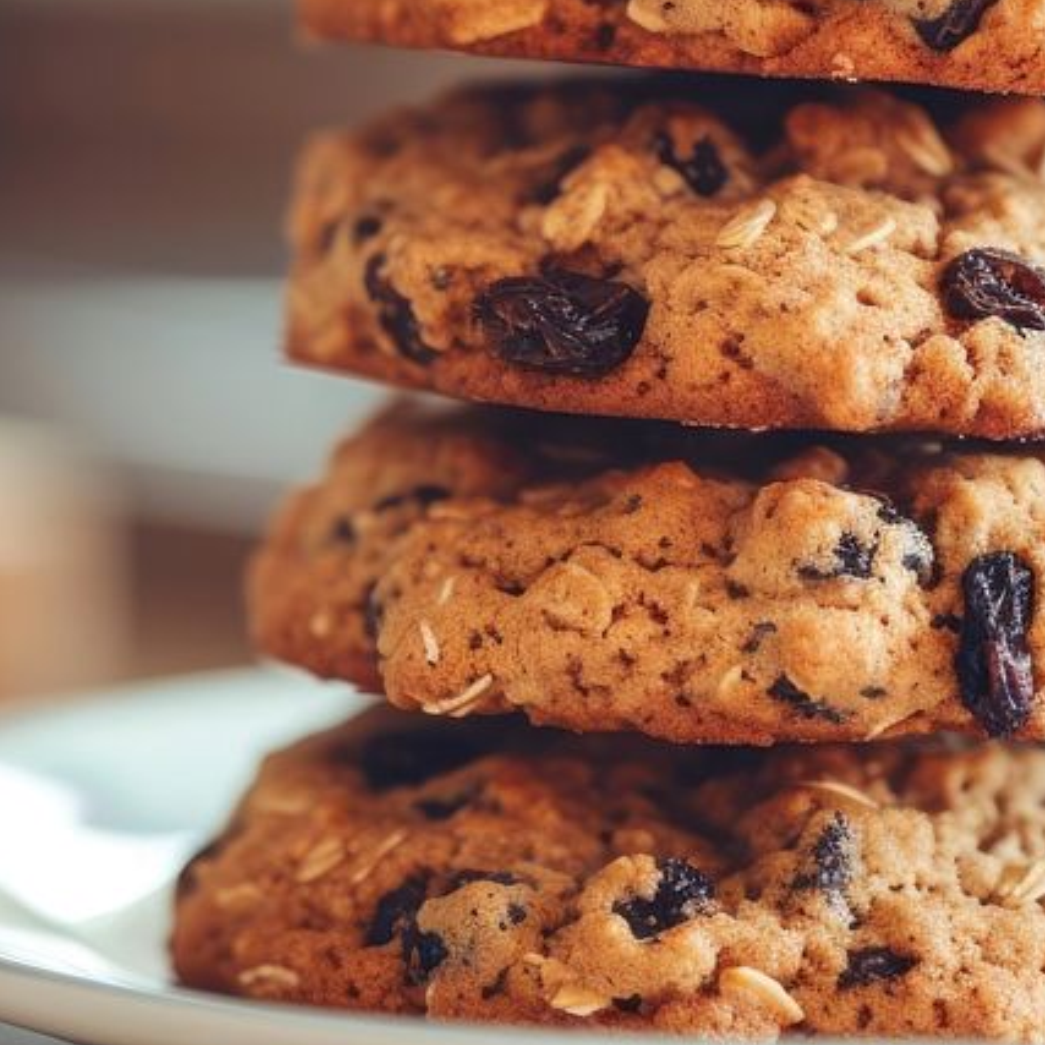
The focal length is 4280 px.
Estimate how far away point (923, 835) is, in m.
0.300
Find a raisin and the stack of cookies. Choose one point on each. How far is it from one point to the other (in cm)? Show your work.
Raisin: at (997, 644), depth ≈ 29.0 cm
Stack of cookies: at (811, 431), depth ≈ 30.7 cm
Offset across the image ≈ 1.8 cm
Depth offset = 30.7 - 29.0 = 1.7 cm
Distance = sqrt(offset across the image^2 + depth offset^2) = sqrt(1.8^2 + 1.7^2) = 2.5 cm
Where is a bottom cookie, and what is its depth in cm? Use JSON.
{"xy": [772, 884], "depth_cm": 29.5}
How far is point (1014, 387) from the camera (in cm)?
29.1
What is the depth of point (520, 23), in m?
0.299
